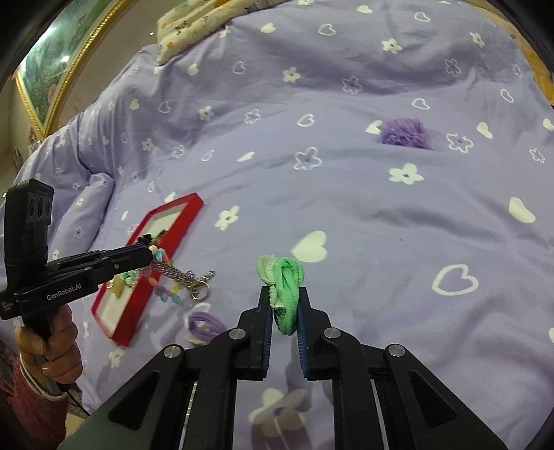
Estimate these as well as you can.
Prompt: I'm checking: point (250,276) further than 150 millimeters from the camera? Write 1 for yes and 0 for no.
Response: 1

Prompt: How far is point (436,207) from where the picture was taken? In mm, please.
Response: 164 millimeters.

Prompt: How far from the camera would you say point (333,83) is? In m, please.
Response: Maybe 0.362 meters.

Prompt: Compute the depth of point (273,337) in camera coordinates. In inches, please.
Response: Approximately 6.3 inches.

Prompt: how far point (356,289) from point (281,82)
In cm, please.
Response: They're about 47.9 centimeters apart.

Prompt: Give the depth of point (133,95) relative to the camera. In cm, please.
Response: It's about 43.4 centimeters away.

